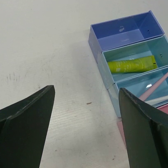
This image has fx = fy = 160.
Looking down the gripper's axis, the fingertips are behind the teal bin at [162, 51] by 218 mm.
The arm's lateral step to align the jaws with the teal bin at [162, 51] is 181 mm to the right.
